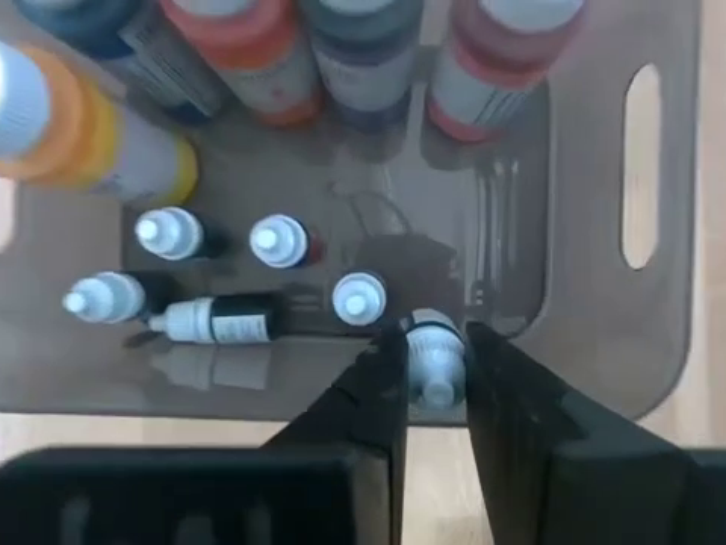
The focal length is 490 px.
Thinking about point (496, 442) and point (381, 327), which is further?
point (381, 327)

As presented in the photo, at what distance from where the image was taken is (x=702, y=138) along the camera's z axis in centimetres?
20.1

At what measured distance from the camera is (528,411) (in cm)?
6.9

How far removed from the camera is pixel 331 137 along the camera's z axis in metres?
0.205

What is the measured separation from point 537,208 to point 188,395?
0.167 m

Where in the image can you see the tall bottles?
(251, 55)

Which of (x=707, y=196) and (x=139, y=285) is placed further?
(x=707, y=196)

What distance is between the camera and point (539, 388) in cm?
7.6

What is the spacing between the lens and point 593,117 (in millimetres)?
202

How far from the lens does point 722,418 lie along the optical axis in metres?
0.201

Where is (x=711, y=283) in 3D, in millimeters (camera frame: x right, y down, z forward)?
(148, 5, 201)

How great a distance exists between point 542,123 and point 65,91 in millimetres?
170

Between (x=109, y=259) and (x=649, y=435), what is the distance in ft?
0.682

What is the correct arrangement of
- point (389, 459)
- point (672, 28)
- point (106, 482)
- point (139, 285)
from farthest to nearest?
point (672, 28), point (139, 285), point (389, 459), point (106, 482)

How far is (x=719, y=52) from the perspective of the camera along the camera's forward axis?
20.0 centimetres

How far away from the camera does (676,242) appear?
0.660 feet

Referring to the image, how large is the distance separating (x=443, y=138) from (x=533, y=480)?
0.537 ft

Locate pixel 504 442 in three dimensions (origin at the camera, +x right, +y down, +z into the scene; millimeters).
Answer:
(21, 26, 73)
